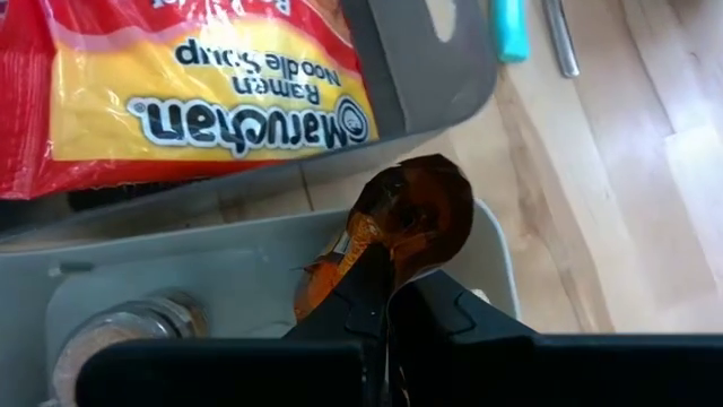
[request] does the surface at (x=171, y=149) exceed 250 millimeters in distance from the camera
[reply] No
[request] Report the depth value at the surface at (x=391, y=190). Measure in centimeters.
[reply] 9.2 centimeters
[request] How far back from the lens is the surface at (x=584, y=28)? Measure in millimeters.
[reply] 230 millimeters
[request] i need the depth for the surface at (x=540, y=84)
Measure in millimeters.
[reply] 220 millimeters
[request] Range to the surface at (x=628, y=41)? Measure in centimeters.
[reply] 23.3 centimeters
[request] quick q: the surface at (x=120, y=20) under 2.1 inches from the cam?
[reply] No
